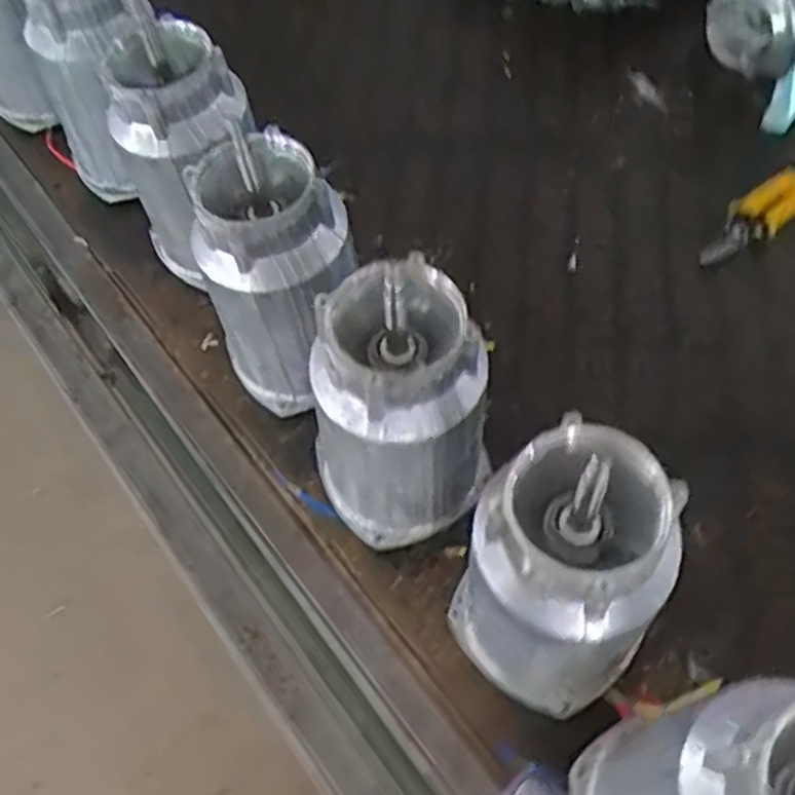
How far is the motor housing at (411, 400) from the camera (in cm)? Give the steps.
Opposite edges: (384, 260), (407, 546)
Physical size ≈ 20.8 cm
Apparent size = √((407 - 384)² + (546 - 260)²) = 287 px
Focal length ≈ 770 px
Distance from the camera = focal length × physical size / apparent size = 770 × 20.8 / 287 = 55.8 cm
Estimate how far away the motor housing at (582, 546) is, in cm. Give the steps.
Opposite edges: (638, 439), (495, 686)
Physical size ≈ 18.4 cm
Apparent size = √((638 - 495)² + (686 - 439)²) = 285 px
Distance from the camera = focal length × physical size / apparent size = 770 × 18.4 / 285 = 49.7 cm
